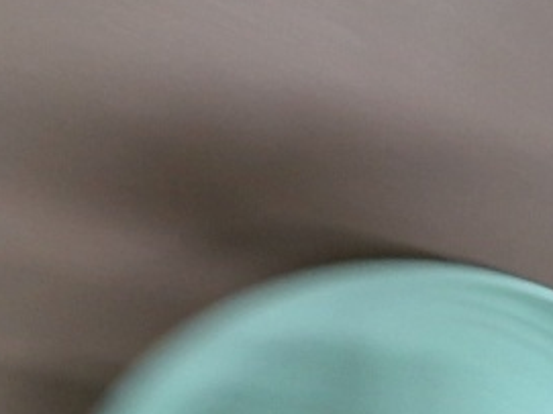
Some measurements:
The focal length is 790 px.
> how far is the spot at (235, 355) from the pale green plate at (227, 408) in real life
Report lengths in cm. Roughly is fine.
Just about 2 cm.
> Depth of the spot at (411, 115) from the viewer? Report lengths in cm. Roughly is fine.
I'd say 23 cm.
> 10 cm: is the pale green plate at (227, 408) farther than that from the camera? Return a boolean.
True
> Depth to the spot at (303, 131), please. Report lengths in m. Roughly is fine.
It's about 0.23 m away.
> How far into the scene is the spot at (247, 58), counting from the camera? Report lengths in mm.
I'd estimate 224 mm.
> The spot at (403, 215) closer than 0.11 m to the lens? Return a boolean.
False
